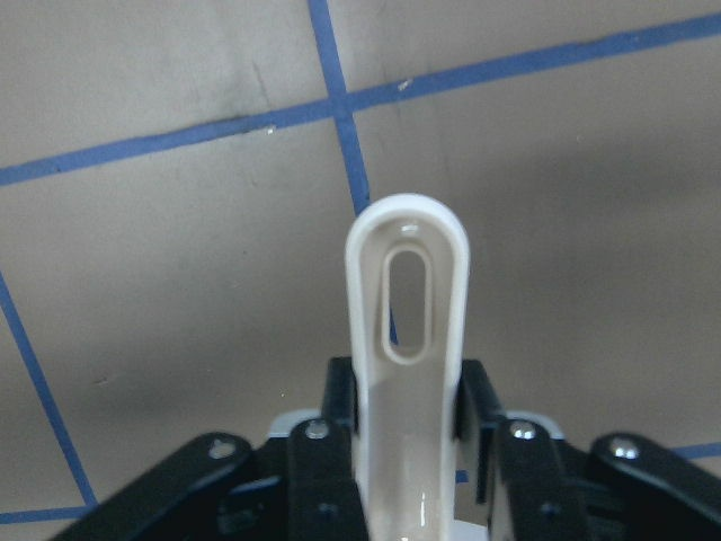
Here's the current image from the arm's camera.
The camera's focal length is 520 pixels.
**Question:** What is the distance between the camera and the spot at pixel (605,35)? Reply in plain English.
**Answer:** The distance from the camera to the spot at pixel (605,35) comes out to 25cm.

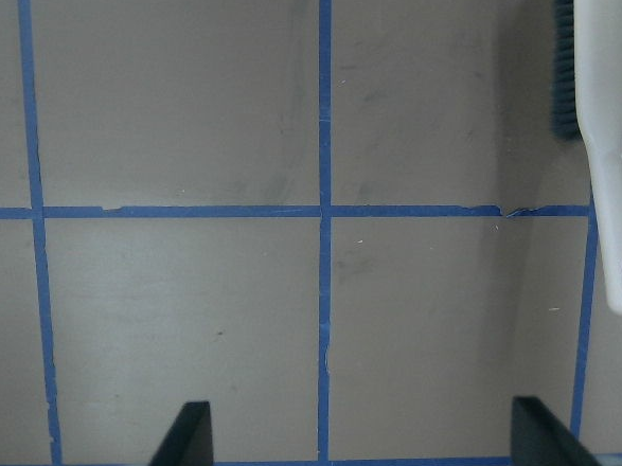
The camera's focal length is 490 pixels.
**Question:** What is the distance between the camera and the spot at pixel (143,213)? Reply in plain English.
**Answer:** The distance from the camera to the spot at pixel (143,213) comes out to 43cm.

